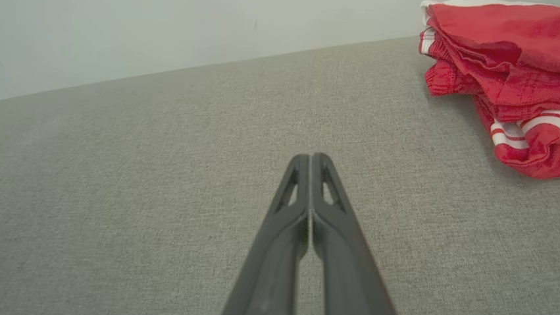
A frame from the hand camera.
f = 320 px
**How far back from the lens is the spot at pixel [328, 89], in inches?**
Approximately 13.1 in

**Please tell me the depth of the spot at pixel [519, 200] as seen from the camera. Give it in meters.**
Approximately 0.185 m

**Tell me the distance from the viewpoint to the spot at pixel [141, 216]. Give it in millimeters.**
Approximately 253 mm

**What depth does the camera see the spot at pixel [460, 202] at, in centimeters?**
Approximately 19.5 cm

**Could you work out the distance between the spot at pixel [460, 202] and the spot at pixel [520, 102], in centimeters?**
Approximately 7.5 cm

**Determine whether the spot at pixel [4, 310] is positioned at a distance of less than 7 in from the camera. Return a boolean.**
False

